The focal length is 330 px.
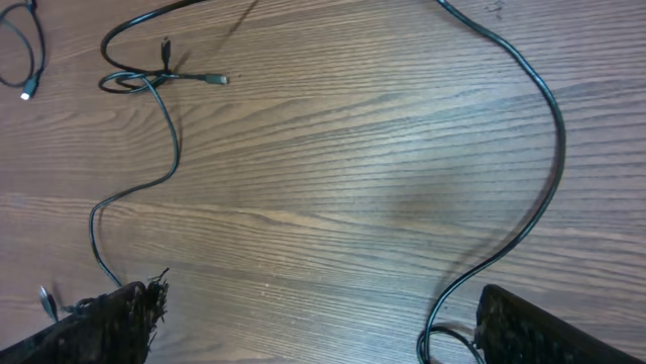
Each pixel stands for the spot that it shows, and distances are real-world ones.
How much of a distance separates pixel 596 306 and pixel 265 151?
32.9cm

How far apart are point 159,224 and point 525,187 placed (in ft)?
1.332

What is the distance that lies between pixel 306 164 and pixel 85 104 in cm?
34.7

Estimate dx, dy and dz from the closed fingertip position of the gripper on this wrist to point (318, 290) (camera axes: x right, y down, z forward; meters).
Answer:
(-0.002, 0.081, 0.249)

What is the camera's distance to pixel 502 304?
0.276ft

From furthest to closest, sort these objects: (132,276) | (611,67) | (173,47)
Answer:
1. (132,276)
2. (173,47)
3. (611,67)

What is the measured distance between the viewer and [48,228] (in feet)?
1.600

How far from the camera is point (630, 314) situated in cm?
25.5

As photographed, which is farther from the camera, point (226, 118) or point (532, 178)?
point (226, 118)

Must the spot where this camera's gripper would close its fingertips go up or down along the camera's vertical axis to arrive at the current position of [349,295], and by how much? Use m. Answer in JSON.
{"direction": "down", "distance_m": 0.082}

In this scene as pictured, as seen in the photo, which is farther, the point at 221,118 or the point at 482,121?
the point at 221,118

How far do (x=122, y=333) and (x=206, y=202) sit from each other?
32.2cm

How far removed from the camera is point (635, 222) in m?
0.253

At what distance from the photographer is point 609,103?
257mm

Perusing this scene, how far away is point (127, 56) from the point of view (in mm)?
428

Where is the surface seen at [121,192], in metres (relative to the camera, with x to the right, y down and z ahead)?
(-0.266, 0.016, 0.434)

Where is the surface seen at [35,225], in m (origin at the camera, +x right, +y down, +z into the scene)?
(-0.437, 0.070, 0.497)

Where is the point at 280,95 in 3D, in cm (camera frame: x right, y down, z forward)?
(-4.3, -9.1, 35.3)

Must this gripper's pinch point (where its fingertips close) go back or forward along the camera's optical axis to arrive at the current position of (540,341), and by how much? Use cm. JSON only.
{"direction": "back", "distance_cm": 2.5}

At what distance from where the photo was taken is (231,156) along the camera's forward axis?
376 mm

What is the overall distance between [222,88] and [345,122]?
155 millimetres

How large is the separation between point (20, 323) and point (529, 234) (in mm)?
717

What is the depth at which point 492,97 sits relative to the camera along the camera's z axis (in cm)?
28.5

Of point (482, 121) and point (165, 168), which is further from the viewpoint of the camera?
point (165, 168)

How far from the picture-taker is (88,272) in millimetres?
461

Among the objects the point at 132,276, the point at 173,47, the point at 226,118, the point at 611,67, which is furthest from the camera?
the point at 132,276

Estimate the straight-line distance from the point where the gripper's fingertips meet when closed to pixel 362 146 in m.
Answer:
0.243
